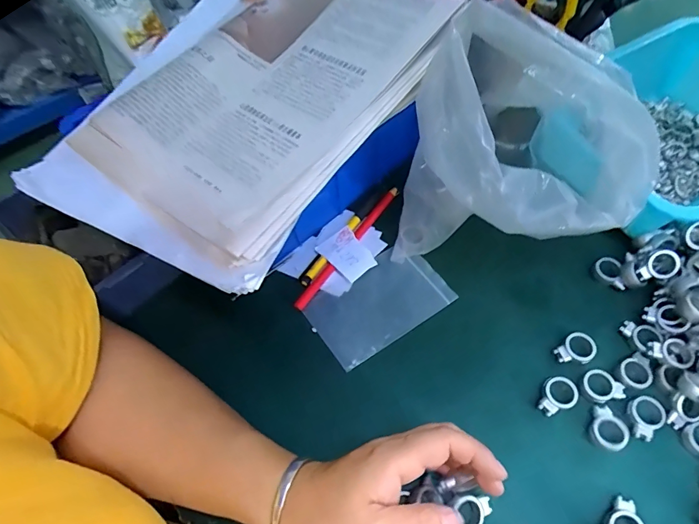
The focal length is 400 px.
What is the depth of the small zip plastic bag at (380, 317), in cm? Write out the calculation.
Opposite edges: (322, 341), (432, 267)
Actual size ≈ 12.2 cm
Size in the image = √((432 − 322)² + (341 − 267)²) = 133 px
Depth = focal length × actual size ÷ size in the image = 400 × 12.2 ÷ 133 = 36.7 cm
